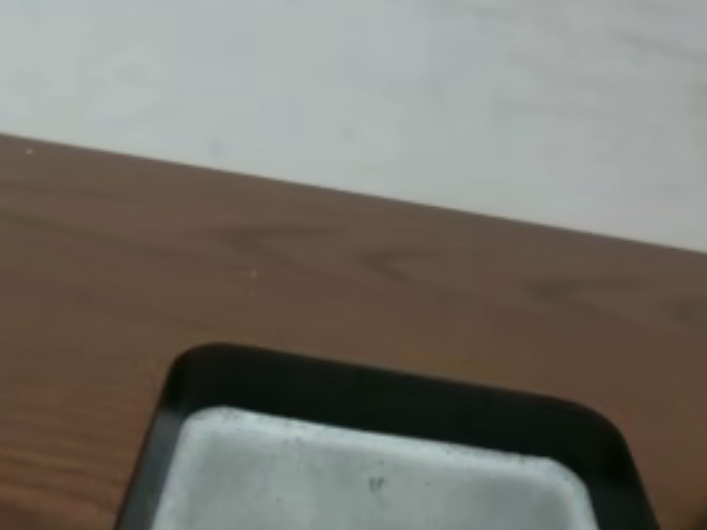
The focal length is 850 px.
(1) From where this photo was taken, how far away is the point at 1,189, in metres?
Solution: It's 0.530 metres away.
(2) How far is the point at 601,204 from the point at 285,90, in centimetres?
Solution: Approximately 24.5 centimetres.
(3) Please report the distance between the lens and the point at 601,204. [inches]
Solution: About 24.8 inches.
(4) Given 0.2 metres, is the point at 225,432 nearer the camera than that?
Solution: No.
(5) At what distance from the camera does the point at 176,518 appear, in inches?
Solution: 11.9 inches.
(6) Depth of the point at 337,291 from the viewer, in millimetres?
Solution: Around 494 millimetres.
